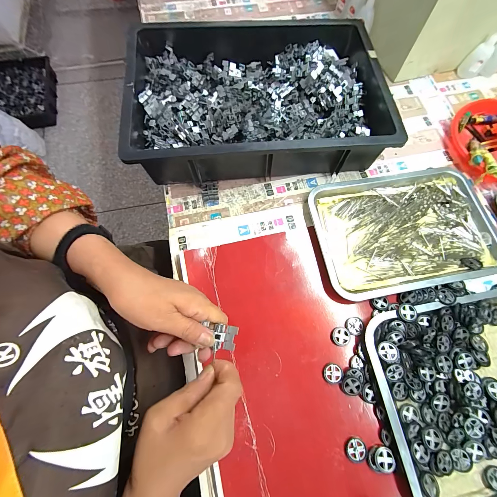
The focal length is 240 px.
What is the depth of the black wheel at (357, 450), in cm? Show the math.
Opposite edges: (356, 437), (356, 463)
True size ~ 3.4 cm
Size in pixels = 463 - 437 = 26 px
Depth = focal length * true size / size in pixels = 240 * 3.4 / 26 = 31.4 cm
